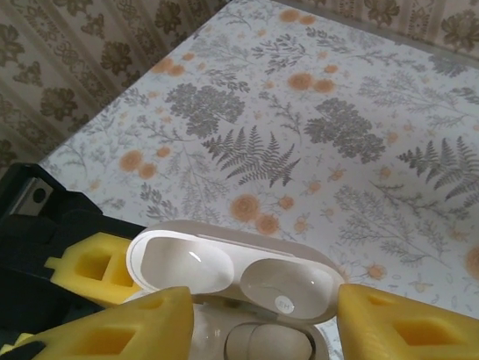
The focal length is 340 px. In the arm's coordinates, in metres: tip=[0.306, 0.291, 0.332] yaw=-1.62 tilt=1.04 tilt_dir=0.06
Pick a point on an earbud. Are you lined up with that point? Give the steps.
Earbud: at (274, 353)
Spot straight below the gripper: (264, 301)
Offset right in the picture ≈ 0.002 m
Offset up in the picture ≈ -0.012 m
Picture right, in the arm's axes = (cos(yaw), sin(yaw)) = (cos(-1.62), sin(-1.62)) = (-0.049, -0.999)
Picture up, in the arm's axes = (-sin(yaw), cos(yaw)) = (0.999, -0.049)
Move = offset right × picture right + offset up × picture up = 0.002 × (-0.049, -0.999) + (-0.012) × (0.999, -0.049) = (-0.012, -0.001) m
Goal = tip + move = (0.306, 0.291) + (-0.012, -0.001) = (0.294, 0.290) m
Length of the move = √((-0.012)² + (-0.001)²) = 0.012 m
Lined up (within 0.02 m)? 0.012 < 0.02, so yes
